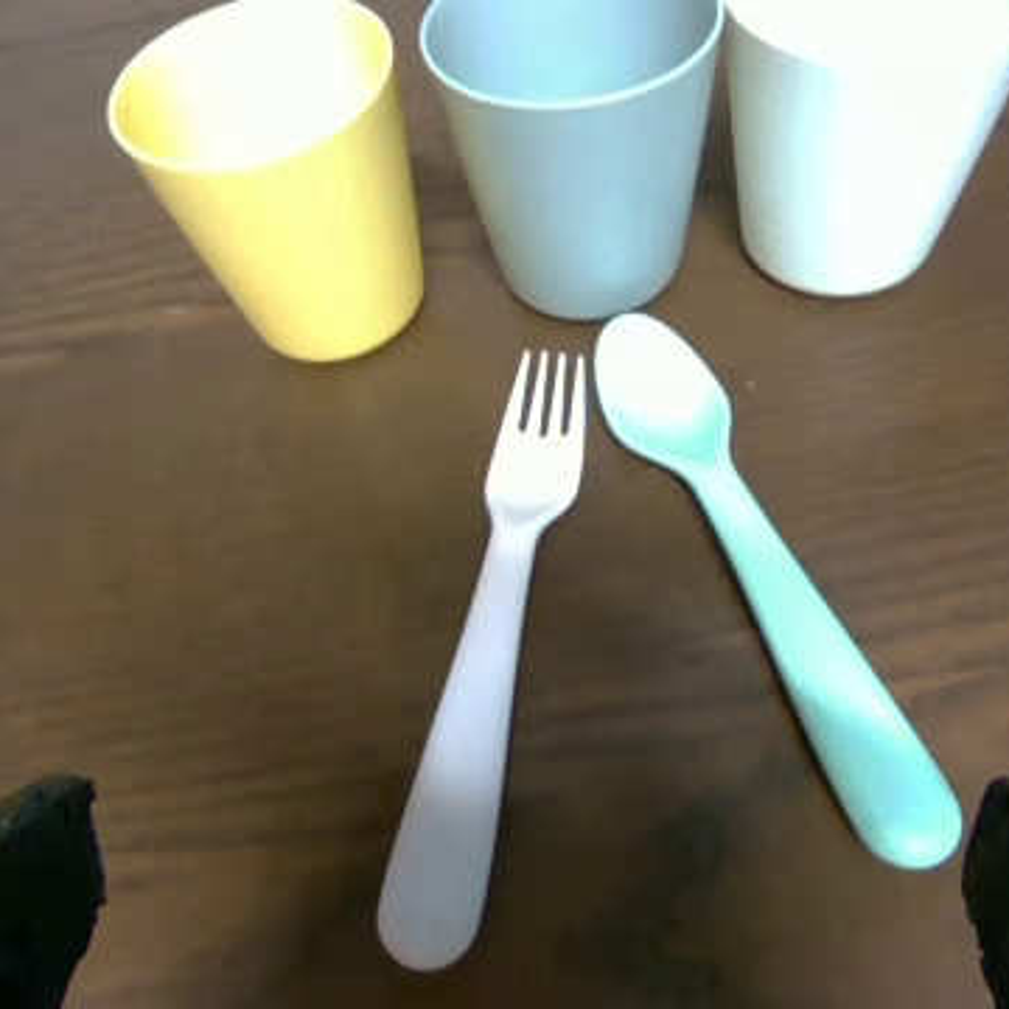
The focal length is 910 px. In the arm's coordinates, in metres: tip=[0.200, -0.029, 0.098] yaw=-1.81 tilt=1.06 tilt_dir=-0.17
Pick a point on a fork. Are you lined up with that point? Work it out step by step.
Fork: at (435, 884)
Spot straight below the gripper: (582, 971)
Gap right in the image ≈ -0.031 m
Gap up in the image ≈ 0.016 m
Image right, in the arm's axes = (cos(yaw), sin(yaw)) = (cos(-1.81), sin(-1.81)) = (-0.237, -0.972)
Image up, in the arm's axes = (-sin(yaw), cos(yaw)) = (0.972, -0.237)
Move = gap right × image right + gap up × image up = -0.031 × (-0.237, -0.972) + 0.016 × (0.972, -0.237) = (0.023, 0.026) m
Target = tip + move = (0.200, -0.029) + (0.023, 0.026) = (0.223, -0.003) m
Length of the move = √(0.023² + 0.026²) = 0.035 m
Lined up (within 0.02 m)? 0.035 ≥ 0.02, so no
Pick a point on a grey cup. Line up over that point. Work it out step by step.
Grey cup: at (573, 74)
Spot straight below the gripper: (582, 971)
Gap right in the image ≈ 0.008 m
Gap up in the image ≈ 0.237 m
Image right, in the arm's axes = (cos(yaw), sin(yaw)) = (cos(-1.81), sin(-1.81)) = (-0.237, -0.972)
Image up, in the arm's axes = (-sin(yaw), cos(yaw)) = (0.972, -0.237)
Move = gap right × image right + gap up × image up = 0.008 × (-0.237, -0.972) + 0.237 × (0.972, -0.237) = (0.228, -0.064) m
Target = tip + move = (0.200, -0.029) + (0.228, -0.064) = (0.428, -0.093) m
Length of the move = √(0.228² + (-0.064)²) = 0.237 m
Lined up before the move (within 0.02 m)? 0.237 ≥ 0.02, so no
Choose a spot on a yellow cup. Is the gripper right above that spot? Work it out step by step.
Yellow cup: at (253, 107)
Spot straight below the gripper: (582, 971)
Gap right in the image ≈ -0.086 m
Gap up in the image ≈ 0.221 m
Image right, in the arm's axes = (cos(yaw), sin(yaw)) = (cos(-1.81), sin(-1.81)) = (-0.237, -0.972)
Image up, in the arm's axes = (-sin(yaw), cos(yaw)) = (0.972, -0.237)
Move = gap right × image right + gap up × image up = -0.086 × (-0.237, -0.972) + 0.221 × (0.972, -0.237) = (0.235, 0.031) m
Target = tip + move = (0.200, -0.029) + (0.235, 0.031) = (0.435, 0.002) m
Length of the move = √(0.235² + 0.031²) = 0.237 m
Lined up (within 0.02 m)? 0.237 ≥ 0.02, so no
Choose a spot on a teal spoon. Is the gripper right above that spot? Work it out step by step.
Teal spoon: at (665, 405)
Spot straight below the gripper: (582, 971)
Gap right in the image ≈ 0.028 m
Gap up in the image ≈ 0.141 m
Image right, in the arm's axes = (cos(yaw), sin(yaw)) = (cos(-1.81), sin(-1.81)) = (-0.237, -0.972)
Image up, in the arm's axes = (-sin(yaw), cos(yaw)) = (0.972, -0.237)
Move = gap right × image right + gap up × image up = 0.028 × (-0.237, -0.972) + 0.141 × (0.972, -0.237) = (0.130, -0.061) m
Target = tip + move = (0.200, -0.029) + (0.130, -0.061) = (0.330, -0.090) m
Length of the move = √(0.130² + (-0.061)²) = 0.144 m
Lined up (within 0.02 m)? 0.144 ≥ 0.02, so no
